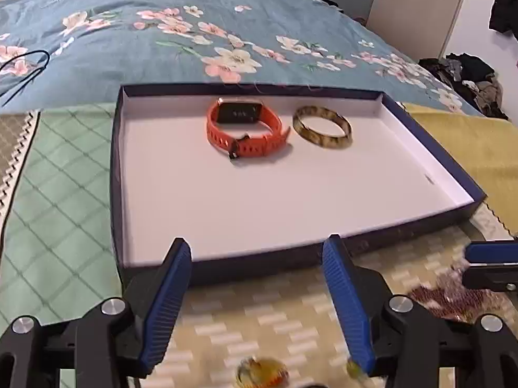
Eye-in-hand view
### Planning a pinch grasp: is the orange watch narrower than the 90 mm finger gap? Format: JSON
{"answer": true}

